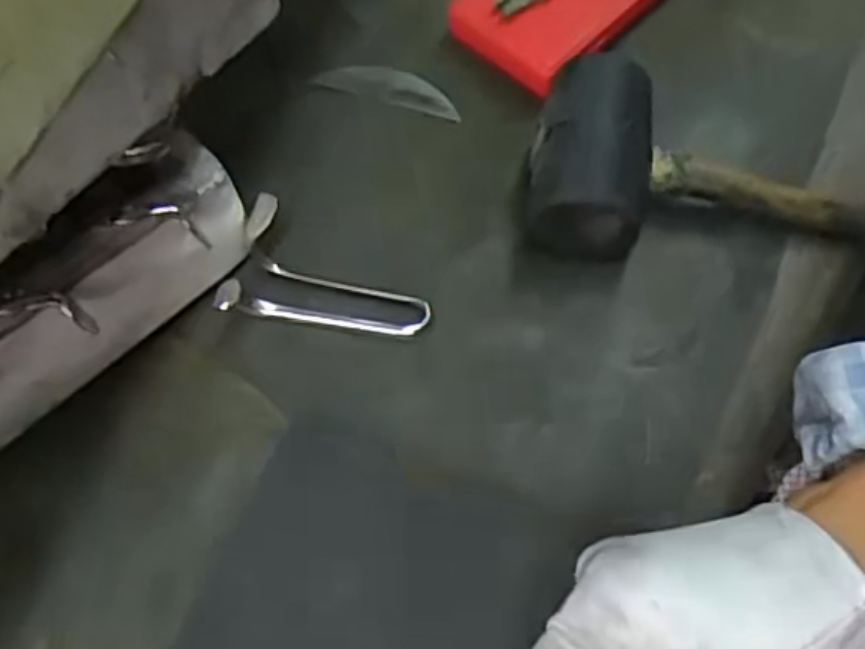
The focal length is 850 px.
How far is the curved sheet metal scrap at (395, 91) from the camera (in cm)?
59.4
